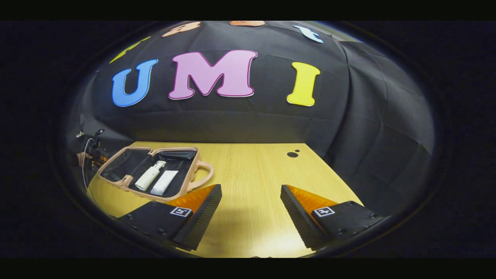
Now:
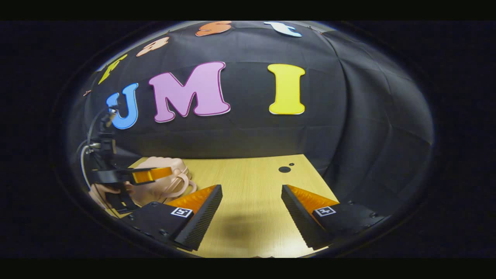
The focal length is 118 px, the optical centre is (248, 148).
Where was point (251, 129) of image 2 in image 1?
[267, 114]
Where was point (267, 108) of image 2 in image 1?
[285, 97]
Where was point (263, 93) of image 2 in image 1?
[283, 84]
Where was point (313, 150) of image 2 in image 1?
[314, 140]
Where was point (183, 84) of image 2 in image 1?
[211, 65]
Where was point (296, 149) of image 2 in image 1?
[299, 138]
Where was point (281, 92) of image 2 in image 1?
[299, 86]
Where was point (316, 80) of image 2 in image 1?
[327, 80]
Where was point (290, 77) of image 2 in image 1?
[308, 75]
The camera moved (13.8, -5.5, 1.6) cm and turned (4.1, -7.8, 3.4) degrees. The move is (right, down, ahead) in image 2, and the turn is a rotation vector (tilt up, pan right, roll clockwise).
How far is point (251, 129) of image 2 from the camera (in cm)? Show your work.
Match in image 1: (267, 114)
Lens distortion: too large to triangulate
Depth ≈ 50.0 cm
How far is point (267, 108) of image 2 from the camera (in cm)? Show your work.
Match in image 1: (285, 97)
Lens distortion: too large to triangulate
Depth ≈ 44.3 cm
